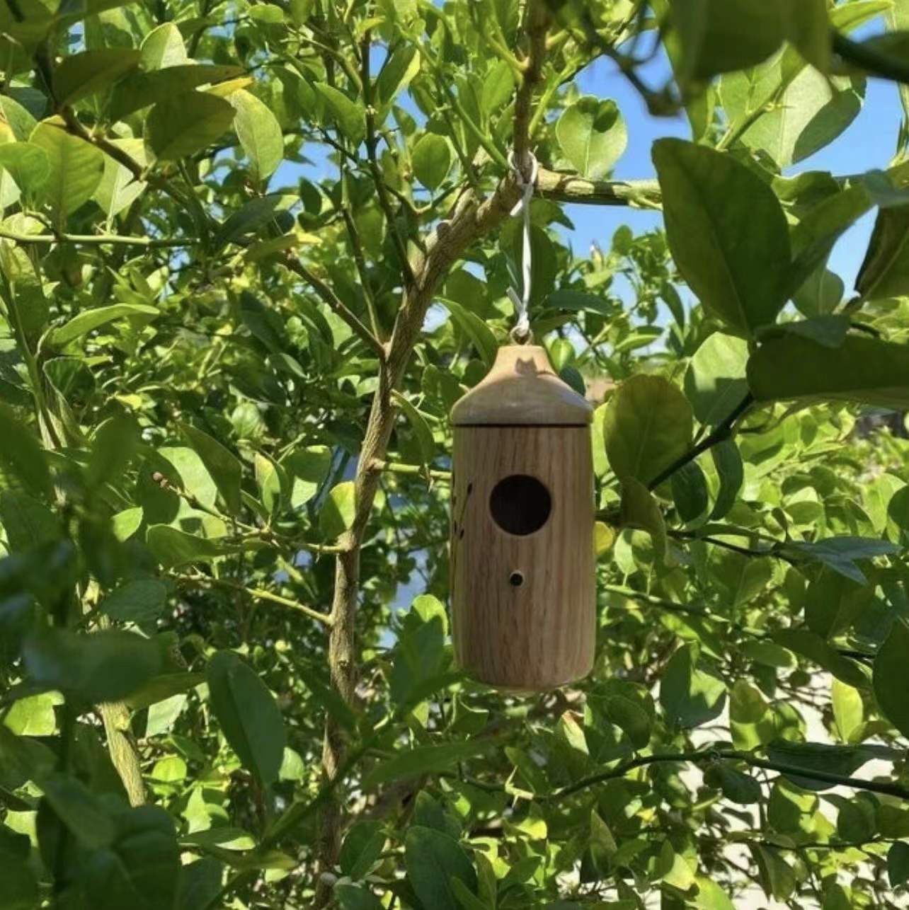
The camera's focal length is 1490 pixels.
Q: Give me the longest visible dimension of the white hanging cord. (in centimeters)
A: Probably 9.1 cm.
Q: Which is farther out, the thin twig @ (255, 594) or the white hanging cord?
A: That would be the thin twig.
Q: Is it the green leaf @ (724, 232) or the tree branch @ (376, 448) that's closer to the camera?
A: Should be the green leaf.
